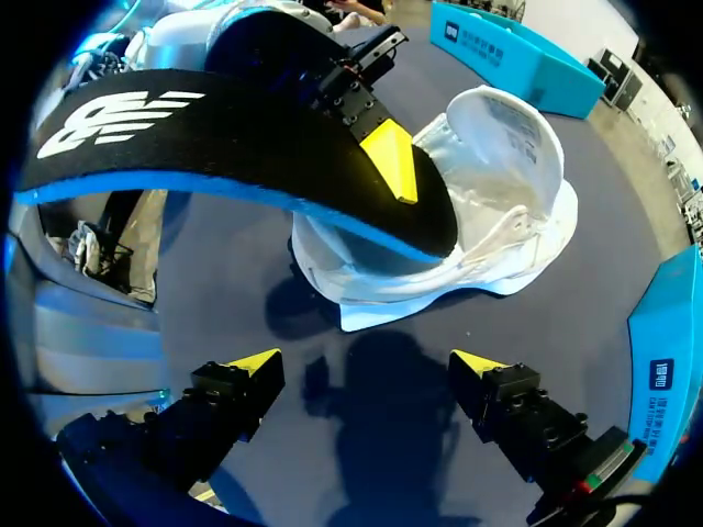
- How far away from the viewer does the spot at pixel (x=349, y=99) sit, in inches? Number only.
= 4.0
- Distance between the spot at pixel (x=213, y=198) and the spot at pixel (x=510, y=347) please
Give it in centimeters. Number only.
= 39.6
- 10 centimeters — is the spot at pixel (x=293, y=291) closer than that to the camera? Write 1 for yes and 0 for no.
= 0
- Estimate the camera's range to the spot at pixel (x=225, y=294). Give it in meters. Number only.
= 0.217
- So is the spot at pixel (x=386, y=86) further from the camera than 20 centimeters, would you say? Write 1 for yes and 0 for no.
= 1
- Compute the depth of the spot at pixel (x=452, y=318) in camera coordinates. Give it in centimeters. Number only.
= 19.7
